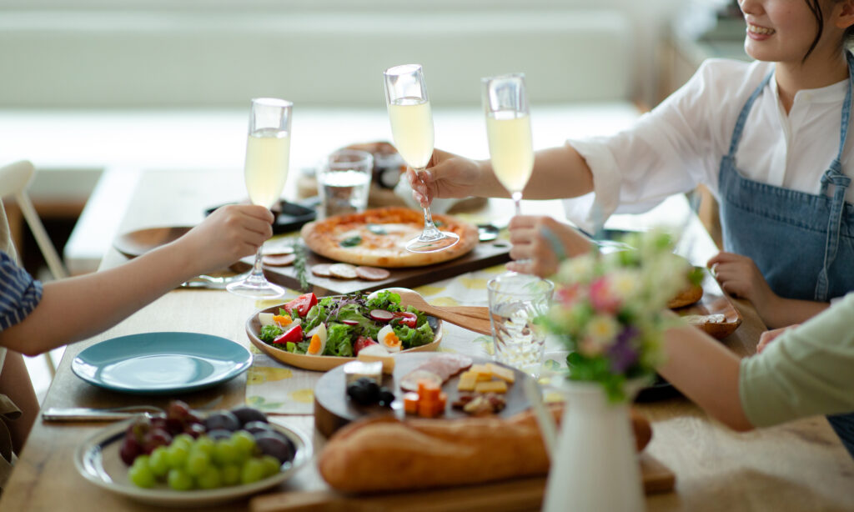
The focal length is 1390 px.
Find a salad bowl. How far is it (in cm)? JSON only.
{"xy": [321, 359], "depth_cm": 162.0}
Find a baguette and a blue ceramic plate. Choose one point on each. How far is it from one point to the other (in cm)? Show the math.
Baguette: pixel (438, 450), depth ≈ 134.1 cm
Blue ceramic plate: pixel (162, 362), depth ≈ 163.4 cm
Difference across the image ≈ 32.9 cm
Depth difference = 163.4 − 134.1 = 29.3 cm
Total distance = √(difference across the image² + depth difference²) = √(32.9² + 29.3²) = 44.1 cm
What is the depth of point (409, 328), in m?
1.683
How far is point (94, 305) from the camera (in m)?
1.580
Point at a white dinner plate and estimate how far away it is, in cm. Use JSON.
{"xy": [117, 480], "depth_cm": 136.3}
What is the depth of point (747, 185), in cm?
211.3
